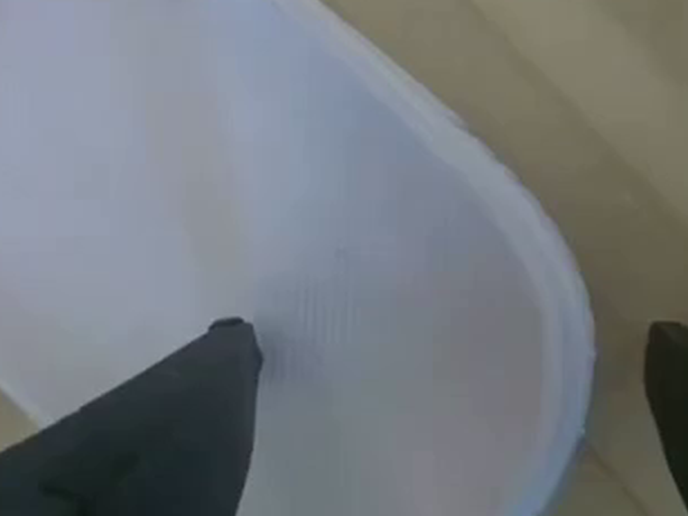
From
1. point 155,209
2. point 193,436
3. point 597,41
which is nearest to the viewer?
point 193,436

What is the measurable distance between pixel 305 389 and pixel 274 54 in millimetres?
58

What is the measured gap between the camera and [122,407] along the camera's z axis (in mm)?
78

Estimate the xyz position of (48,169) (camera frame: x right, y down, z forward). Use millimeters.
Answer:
(-57, -17, 145)

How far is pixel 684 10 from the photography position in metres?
0.103

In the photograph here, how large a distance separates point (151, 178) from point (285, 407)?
0.048 m

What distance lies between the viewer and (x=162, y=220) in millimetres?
136

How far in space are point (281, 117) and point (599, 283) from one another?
59 millimetres

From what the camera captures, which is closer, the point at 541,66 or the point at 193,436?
the point at 193,436

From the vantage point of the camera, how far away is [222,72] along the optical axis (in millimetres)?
129

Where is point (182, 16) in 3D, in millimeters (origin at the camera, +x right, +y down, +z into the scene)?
(-29, -43, 131)

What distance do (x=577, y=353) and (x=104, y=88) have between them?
97mm

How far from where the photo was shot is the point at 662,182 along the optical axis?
0.349ft

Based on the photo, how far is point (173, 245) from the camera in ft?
0.444

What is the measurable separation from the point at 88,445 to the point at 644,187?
0.084 meters

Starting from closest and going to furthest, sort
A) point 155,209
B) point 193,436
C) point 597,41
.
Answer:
point 193,436 < point 597,41 < point 155,209

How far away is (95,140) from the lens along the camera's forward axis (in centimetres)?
14.0

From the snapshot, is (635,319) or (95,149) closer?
(635,319)

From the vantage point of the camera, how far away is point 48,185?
145 mm

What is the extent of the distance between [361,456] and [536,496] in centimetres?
3.0

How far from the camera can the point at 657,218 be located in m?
0.107

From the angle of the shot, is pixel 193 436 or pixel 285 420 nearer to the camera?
pixel 193 436

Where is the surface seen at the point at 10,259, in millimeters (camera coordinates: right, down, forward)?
(-66, 0, 150)
